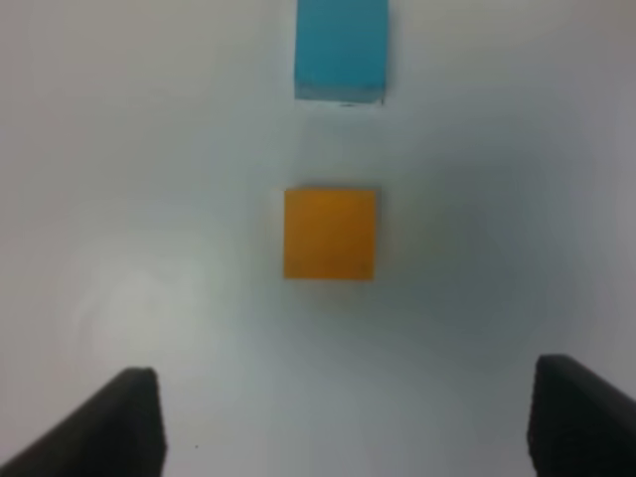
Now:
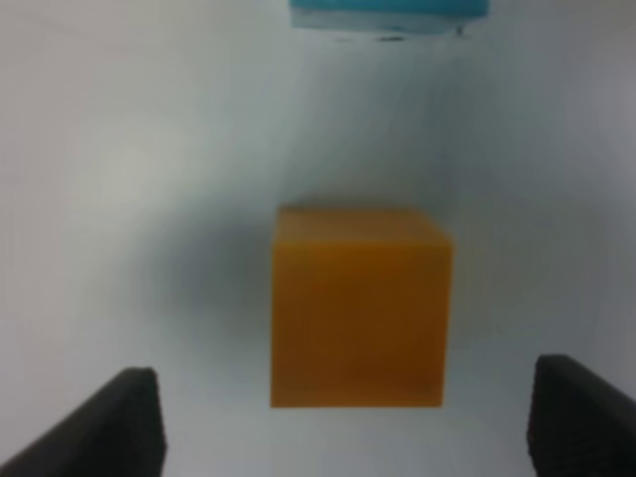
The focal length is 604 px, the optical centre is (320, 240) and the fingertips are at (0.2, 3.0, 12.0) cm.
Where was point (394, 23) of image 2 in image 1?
[347, 97]
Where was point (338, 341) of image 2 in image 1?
[318, 242]
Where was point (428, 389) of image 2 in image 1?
[365, 269]
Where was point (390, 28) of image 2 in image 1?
[345, 99]
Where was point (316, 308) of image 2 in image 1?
[307, 225]
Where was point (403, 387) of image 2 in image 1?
[352, 268]
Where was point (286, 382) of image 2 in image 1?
[292, 264]
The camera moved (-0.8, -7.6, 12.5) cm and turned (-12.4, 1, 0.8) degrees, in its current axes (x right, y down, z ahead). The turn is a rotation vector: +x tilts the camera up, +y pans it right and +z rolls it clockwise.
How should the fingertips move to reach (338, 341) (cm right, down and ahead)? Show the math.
Same point in image 1: (318, 242)
Lens distortion: small
With the camera's turn undone = (318, 242) rotated by (12.4, -1, -0.8) degrees = (306, 109)
Disparity in y = 109 - 341 = -232 px
Pixels from centre = 109 - 240 = -131 px
Depth = (focal length * move down - pixels from centre * move ahead) / disparity = (604 * (-7.6) - (-131) * 12.5) / (-232) = (-4590.4 - (-1637.5)) / (-232) = -2952.9 / (-232) = 12.7 cm
Right of the camera = (x - centre x) * depth / focal length = (338 - 320) * 12.7 / 604 = 0.4 cm
Down from the camera = (y - centre y) * depth / focal length = (341 - 240) * 12.7 / 604 = 2.1 cm
Offset = (right, down, depth) - fingertips = (0.4, 2.1, 12.7) - (0.2, 3.0, 12.0) = (0.2, -0.9, 0.7) cm
Between the fingers? maybe
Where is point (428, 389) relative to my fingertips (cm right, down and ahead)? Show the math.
Same point in image 1: (365, 269)
Lens distortion: small
With the camera's turn undone = (365, 269) rotated by (12.4, -1, -0.8) degrees = (354, 137)
Disparity in y = 137 - 389 = -252 px
Pixels from centre = 137 - 240 = -103 px
Depth = (focal length * move down - pixels from centre * move ahead) / disparity = (604 * (-7.6) - (-103) * 12.5) / (-252) = (-4590.4 - (-1287.5)) / (-252) = -3302.9 / (-252) = 13.1 cm
Right of the camera = (x - centre x) * depth / focal length = (428 - 320) * 13.1 / 604 = 2.3 cm
Down from the camera = (y - centre y) * depth / focal length = (389 - 240) * 13.1 / 604 = 3.2 cm
Offset = (right, down, depth) - fingertips = (2.3, 3.2, 13.1) - (0.2, 3.0, 12.0) = (2.1, 0.2, 1.1) cm
Between the fingers? maybe
